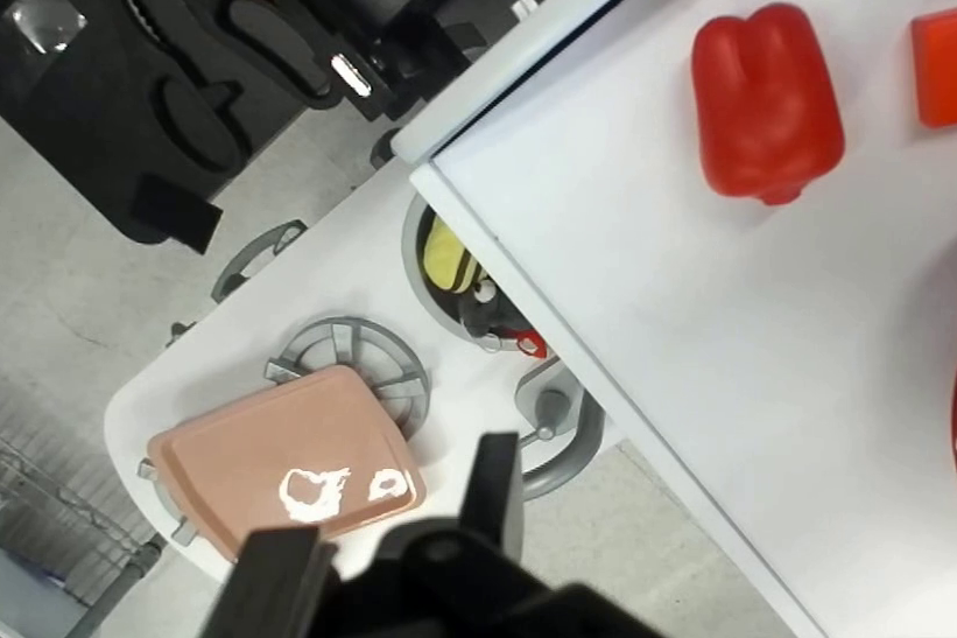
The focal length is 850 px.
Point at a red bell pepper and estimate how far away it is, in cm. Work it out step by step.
Position in the image: (762, 83)
Edges: (743, 18), (786, 204)
Size in the image = √((786 − 743)² + (204 − 18)²) = 191 px
Actual size ≈ 5.0 cm
Depth = focal length × actual size ÷ size in the image = 850 × 5.0 ÷ 191 = 22.3 cm
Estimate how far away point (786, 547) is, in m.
0.313
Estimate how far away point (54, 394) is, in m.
1.308
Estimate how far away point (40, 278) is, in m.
1.225
